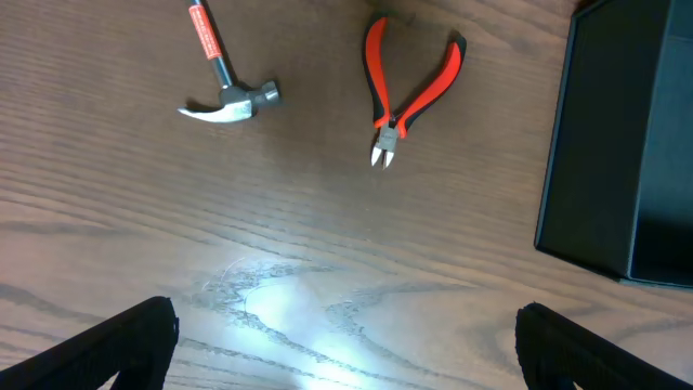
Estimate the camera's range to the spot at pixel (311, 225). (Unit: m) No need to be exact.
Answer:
Approximately 0.26 metres.
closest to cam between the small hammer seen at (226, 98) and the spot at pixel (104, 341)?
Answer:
The spot at pixel (104, 341).
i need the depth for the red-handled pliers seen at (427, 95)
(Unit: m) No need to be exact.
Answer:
Approximately 0.24 metres.
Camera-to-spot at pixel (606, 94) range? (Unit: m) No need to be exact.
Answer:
Approximately 0.23 metres.
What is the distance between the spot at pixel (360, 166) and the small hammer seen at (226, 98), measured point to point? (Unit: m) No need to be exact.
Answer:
Approximately 0.10 metres.
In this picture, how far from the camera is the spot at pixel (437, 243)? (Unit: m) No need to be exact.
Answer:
Approximately 0.26 metres.
